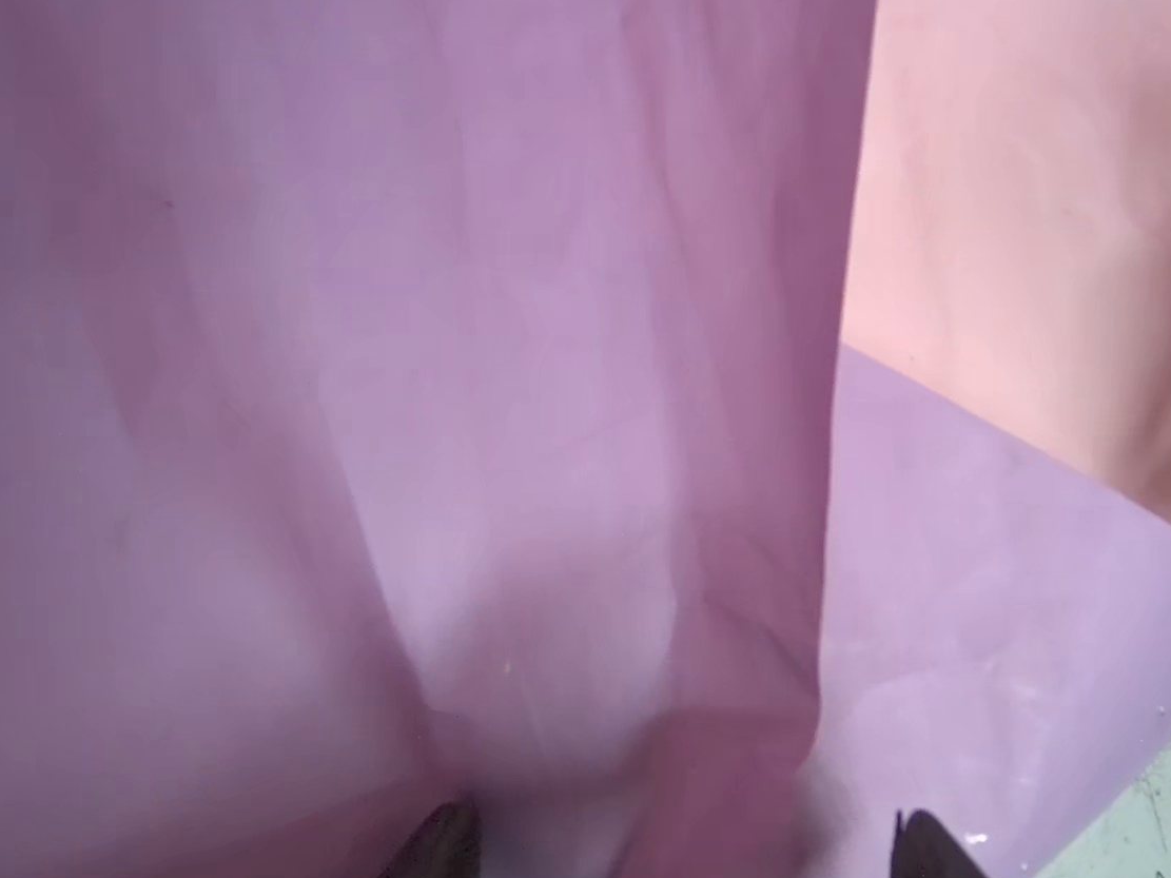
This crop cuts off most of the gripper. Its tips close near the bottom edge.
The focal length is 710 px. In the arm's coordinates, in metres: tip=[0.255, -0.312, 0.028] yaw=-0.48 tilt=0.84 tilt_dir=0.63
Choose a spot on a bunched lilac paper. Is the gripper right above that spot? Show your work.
Bunched lilac paper: pixel (368, 378)
Spot straight below the gripper: (625, 828)
Gap right in the picture ≈ -0.043 m
Gap up in the picture ≈ 0.060 m
Picture right, in the arm's axes = (cos(yaw), sin(yaw)) = (cos(-0.48), sin(-0.48)) = (0.887, -0.462)
Picture up, in the arm's axes = (-sin(yaw), cos(yaw)) = (0.462, 0.887)
Move = gap right × picture right + gap up × picture up = -0.043 × (0.887, -0.462) + 0.060 × (0.462, 0.887) = (-0.010, 0.073) m
Target = tip + move = (0.255, -0.312) + (-0.010, 0.073) = (0.245, -0.239) m
Length of the move = √((-0.010)² + 0.073²) = 0.074 m
Lined up (within 0.02 m)? 0.074 ≥ 0.02, so no
